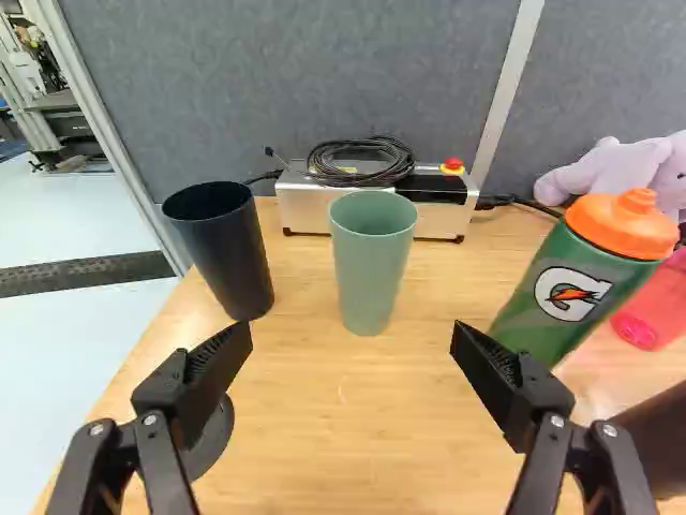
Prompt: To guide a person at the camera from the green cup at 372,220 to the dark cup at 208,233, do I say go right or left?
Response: Left

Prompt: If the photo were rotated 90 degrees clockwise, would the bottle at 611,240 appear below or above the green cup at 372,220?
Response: Below

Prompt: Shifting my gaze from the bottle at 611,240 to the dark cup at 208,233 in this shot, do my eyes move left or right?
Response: Left

